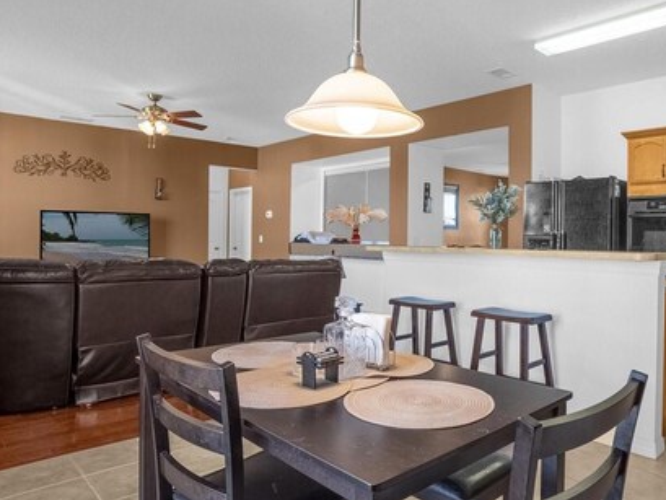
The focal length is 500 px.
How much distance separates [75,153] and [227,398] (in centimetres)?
755

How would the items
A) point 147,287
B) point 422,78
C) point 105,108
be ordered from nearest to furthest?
point 147,287, point 422,78, point 105,108

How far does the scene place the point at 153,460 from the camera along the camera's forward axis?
1.60 m

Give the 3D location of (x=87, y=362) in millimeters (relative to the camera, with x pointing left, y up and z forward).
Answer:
(1529, -711, 3425)

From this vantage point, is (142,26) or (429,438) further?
(142,26)

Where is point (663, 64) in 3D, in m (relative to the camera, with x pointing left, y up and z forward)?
(-3.01, 1.70, 4.19)

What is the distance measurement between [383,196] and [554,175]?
3175 mm

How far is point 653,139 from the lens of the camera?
4245 millimetres

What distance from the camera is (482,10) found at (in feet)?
11.4

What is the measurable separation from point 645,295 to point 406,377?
1.82 m

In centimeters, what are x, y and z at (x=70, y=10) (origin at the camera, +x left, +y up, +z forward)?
(190, 177, 400)

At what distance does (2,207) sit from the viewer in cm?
725

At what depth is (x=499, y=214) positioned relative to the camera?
336cm

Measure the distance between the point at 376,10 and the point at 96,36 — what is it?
2.42 metres

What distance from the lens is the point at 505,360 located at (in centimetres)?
327

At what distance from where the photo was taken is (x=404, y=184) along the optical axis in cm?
631

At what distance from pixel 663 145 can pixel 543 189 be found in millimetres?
1119

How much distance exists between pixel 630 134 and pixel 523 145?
1.02 metres

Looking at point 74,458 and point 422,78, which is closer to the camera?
point 74,458

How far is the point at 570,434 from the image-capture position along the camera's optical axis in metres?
0.81

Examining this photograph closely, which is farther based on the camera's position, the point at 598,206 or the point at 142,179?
the point at 142,179

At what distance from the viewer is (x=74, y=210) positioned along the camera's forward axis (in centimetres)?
762

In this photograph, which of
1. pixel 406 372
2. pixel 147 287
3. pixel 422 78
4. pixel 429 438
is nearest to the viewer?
pixel 429 438
